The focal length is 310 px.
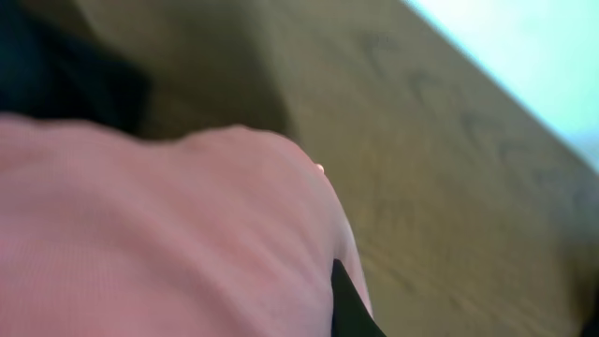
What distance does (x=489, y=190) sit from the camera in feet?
1.46

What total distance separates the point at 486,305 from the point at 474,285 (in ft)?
0.12

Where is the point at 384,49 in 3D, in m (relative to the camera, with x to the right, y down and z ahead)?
(0.100, -0.148, 0.373)

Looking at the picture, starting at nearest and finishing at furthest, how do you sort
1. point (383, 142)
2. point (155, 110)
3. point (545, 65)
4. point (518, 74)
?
point (155, 110), point (383, 142), point (545, 65), point (518, 74)

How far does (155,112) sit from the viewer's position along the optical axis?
9.76 inches

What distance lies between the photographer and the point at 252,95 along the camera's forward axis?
288 mm

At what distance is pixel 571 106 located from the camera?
482mm

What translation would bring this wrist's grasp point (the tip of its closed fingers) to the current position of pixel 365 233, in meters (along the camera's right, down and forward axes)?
(0.070, 0.037, 0.239)

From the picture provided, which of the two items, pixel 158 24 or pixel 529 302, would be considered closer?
pixel 158 24

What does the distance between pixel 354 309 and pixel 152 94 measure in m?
0.24

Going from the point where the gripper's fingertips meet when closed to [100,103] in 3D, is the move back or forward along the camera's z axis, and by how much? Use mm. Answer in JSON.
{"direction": "forward", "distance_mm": 117}

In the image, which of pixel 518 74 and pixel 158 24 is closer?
pixel 158 24

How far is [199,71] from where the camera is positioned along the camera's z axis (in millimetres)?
268

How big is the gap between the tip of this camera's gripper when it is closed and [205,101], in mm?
213

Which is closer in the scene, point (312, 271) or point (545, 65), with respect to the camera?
point (312, 271)

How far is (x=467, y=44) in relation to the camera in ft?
1.44

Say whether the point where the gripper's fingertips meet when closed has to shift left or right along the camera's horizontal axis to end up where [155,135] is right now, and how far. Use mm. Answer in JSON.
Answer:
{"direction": "left", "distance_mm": 118}

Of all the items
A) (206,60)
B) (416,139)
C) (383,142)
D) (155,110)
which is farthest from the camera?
(416,139)

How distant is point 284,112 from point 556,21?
0.36 meters

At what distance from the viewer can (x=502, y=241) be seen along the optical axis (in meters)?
0.45

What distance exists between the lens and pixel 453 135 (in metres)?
0.42

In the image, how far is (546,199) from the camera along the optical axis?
0.52 meters

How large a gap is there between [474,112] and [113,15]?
45.4 cm

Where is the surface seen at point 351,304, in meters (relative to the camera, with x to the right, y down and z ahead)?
(0.011, 0.029, 0.065)

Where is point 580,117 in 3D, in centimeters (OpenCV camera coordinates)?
(45.9, -8.6, 49.7)

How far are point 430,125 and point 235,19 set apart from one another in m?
0.27

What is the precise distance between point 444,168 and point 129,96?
1.208ft
